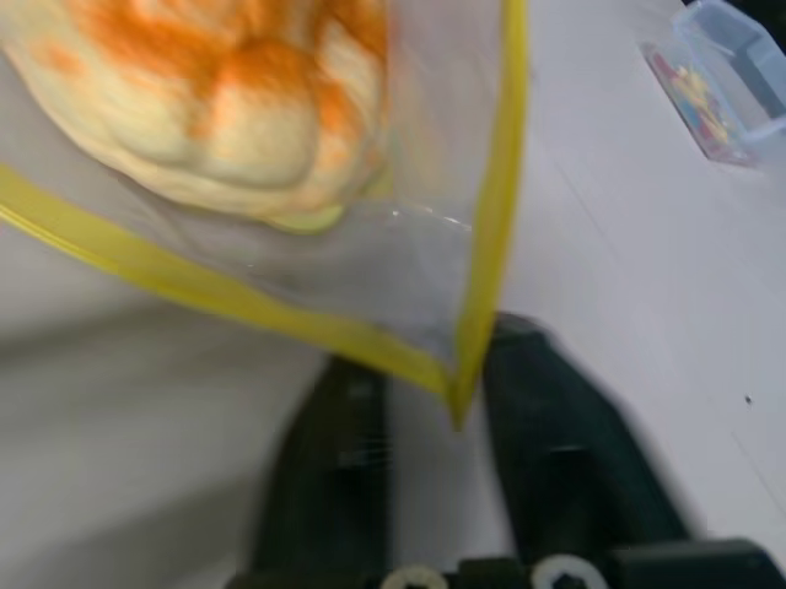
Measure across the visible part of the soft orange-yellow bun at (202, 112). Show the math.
Actual size ~ 5.8 cm
Edge pixels: (47, 112), (382, 112)
Apparent size = 382 - 47 = 335 px
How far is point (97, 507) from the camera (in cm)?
7.7
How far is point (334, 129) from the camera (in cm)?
8.8
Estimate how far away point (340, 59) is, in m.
0.088
